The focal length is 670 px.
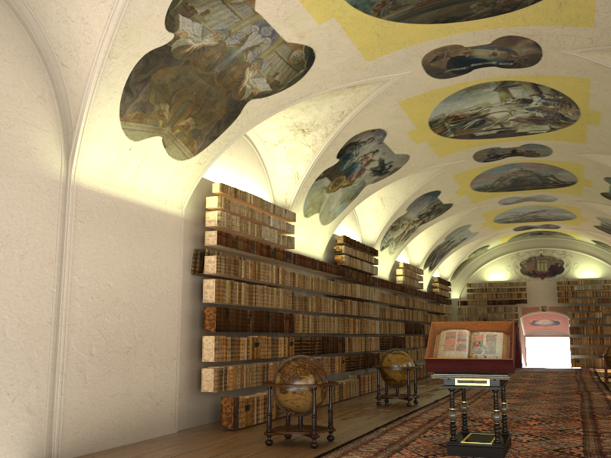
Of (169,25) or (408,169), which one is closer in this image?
(169,25)

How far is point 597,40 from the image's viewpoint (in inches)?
486

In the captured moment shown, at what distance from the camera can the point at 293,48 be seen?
12086 mm

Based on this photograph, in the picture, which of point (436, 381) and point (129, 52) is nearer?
point (129, 52)

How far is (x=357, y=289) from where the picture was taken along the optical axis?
21550 millimetres

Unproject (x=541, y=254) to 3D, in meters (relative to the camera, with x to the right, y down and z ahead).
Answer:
(13.82, 1.51, 39.00)

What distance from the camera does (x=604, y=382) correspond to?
25217 millimetres

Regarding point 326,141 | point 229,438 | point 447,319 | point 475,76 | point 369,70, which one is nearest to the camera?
point 229,438

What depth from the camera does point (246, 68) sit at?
11955mm

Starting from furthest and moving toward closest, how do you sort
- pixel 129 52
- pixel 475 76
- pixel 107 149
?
pixel 475 76, pixel 107 149, pixel 129 52

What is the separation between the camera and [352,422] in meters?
13.7

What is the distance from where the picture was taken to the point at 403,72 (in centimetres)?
1430

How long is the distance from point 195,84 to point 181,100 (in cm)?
37

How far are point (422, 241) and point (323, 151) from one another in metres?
15.8

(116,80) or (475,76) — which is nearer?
(116,80)

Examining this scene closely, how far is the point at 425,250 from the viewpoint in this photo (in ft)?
103

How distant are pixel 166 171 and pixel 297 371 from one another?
4.34 m

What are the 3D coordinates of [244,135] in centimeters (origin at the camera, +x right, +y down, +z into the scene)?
(-145, -221, 1594)

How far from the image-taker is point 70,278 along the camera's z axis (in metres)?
10.0

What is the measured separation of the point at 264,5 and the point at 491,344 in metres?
6.28

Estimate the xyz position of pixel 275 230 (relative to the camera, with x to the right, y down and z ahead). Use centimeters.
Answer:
(-71, 4, 1577)

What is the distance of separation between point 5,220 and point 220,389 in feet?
18.2

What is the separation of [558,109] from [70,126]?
1192 cm
